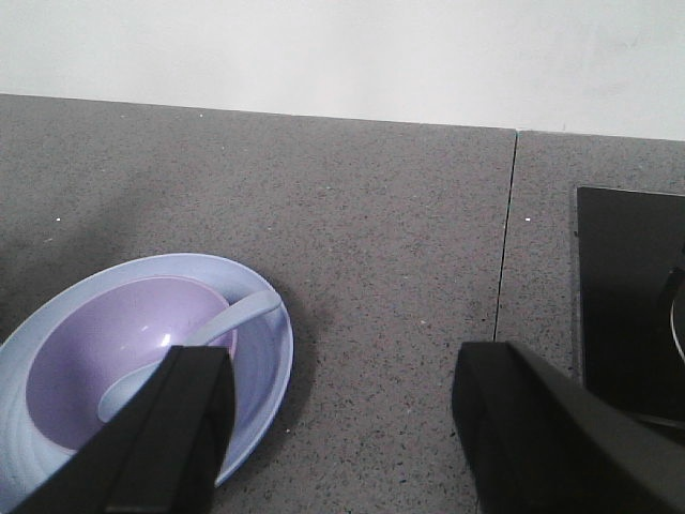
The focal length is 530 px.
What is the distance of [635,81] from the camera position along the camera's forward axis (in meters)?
0.53

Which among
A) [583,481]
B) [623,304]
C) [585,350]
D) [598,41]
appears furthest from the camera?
[598,41]

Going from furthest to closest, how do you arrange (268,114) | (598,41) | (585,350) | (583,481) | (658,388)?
1. (268,114)
2. (598,41)
3. (585,350)
4. (658,388)
5. (583,481)

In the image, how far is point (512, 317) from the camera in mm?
409

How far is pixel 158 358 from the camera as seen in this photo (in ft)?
1.32

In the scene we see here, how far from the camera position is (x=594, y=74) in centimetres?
53.9

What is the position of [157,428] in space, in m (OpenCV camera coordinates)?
(-0.029, 0.029, 0.083)

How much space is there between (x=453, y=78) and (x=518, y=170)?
0.420 ft

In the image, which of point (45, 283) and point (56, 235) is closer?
point (45, 283)

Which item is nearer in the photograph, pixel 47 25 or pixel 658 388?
pixel 658 388

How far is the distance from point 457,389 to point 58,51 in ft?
2.60

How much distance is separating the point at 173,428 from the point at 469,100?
0.57 m

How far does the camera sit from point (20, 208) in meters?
0.58

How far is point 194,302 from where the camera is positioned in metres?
0.39

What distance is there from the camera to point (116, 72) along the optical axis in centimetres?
71.8

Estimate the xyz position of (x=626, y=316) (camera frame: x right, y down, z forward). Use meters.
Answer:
(0.209, 0.055, 0.393)

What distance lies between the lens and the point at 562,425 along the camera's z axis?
8.4 centimetres

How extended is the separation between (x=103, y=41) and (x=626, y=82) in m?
0.62

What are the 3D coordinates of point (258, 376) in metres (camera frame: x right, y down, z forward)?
(-0.059, 0.096, 0.375)

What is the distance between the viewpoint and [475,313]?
1.361ft

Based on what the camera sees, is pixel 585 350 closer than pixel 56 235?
Yes

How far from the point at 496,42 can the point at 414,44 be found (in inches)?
3.32

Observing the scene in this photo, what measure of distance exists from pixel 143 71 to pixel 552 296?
57.9 centimetres
